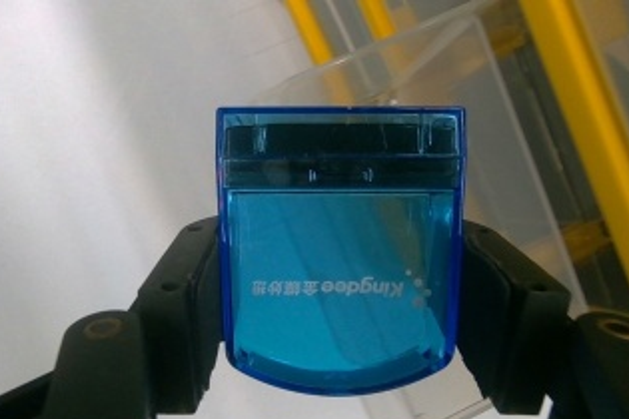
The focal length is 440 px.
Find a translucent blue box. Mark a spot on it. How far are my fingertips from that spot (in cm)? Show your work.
Where the fingertips would meet: pixel (333, 264), depth ≈ 11.2 cm
Translucent blue box: pixel (342, 176), depth ≈ 8.5 cm
Ahead = object depth - fingertip depth = 8.5 - 11.2 = -2.7 cm
Right of the fingertips ≈ 0.0 cm
Down from the fingertips ≈ -1.9 cm
Distance = sqrt(ahead^2 + right^2 + down^2) = sqrt((-2.7)^2 + 0.0^2 + (-1.9)^2) = 3.3 cm
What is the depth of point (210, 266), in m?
0.087
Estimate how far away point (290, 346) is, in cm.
8.9
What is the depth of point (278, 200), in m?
0.085
